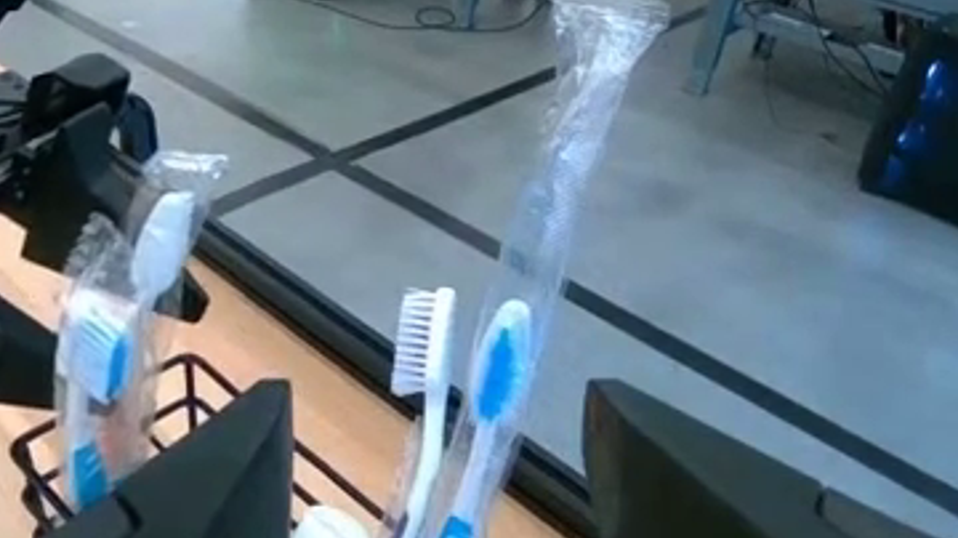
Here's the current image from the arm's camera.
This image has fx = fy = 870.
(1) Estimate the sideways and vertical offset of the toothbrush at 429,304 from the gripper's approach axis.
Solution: You'd move 0.7 centimeters right and 4.2 centimeters down.
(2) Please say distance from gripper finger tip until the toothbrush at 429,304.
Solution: I'd put it at 14.3 centimeters.
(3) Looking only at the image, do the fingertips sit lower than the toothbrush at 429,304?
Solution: Yes.
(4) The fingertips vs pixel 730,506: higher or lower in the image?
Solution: In the image, the fingertips appear higher than pixel 730,506.
